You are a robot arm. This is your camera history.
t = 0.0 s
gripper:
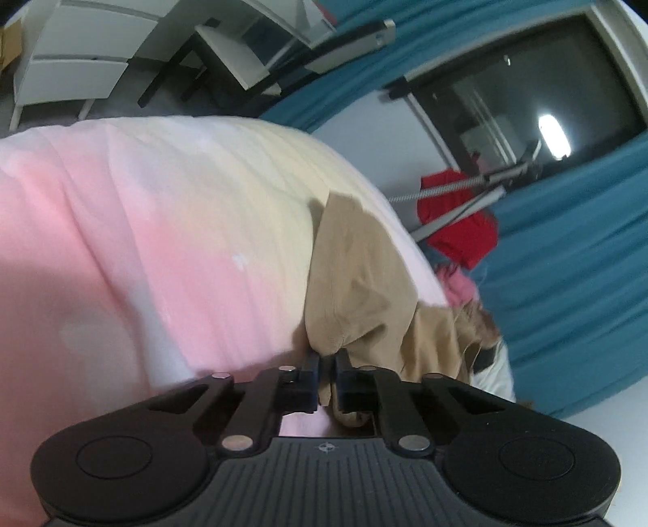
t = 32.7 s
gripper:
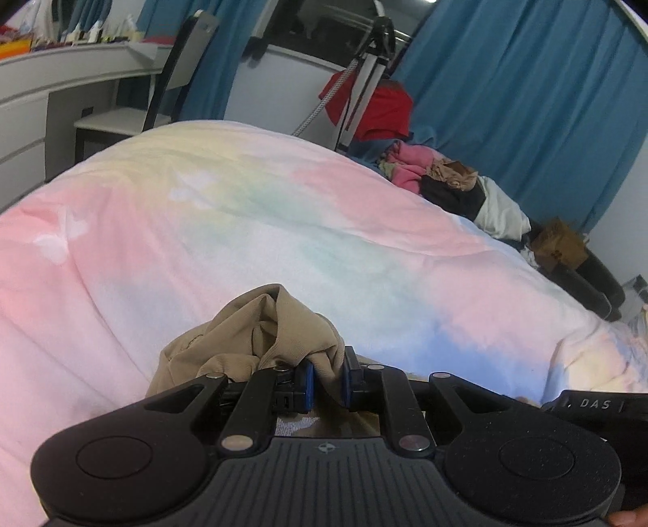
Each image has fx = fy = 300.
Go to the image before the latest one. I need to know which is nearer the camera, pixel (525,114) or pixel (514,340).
Should be pixel (525,114).
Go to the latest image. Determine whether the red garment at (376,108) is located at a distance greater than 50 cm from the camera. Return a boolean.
true
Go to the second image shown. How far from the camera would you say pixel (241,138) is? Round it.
It's 42 cm away.
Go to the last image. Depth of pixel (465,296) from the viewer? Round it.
That's 34 cm.
